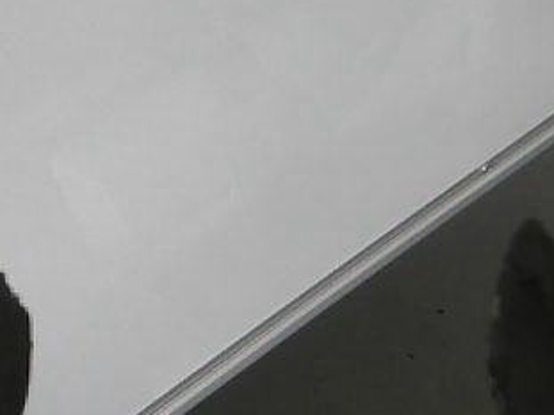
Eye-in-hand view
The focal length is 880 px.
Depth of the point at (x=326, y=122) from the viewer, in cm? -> About 40.7 centimetres
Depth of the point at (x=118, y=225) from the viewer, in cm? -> About 37.9 centimetres
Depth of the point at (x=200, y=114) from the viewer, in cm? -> About 37.2 centimetres
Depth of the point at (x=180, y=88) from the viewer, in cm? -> About 36.1 centimetres
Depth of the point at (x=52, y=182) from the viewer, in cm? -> About 35.3 centimetres
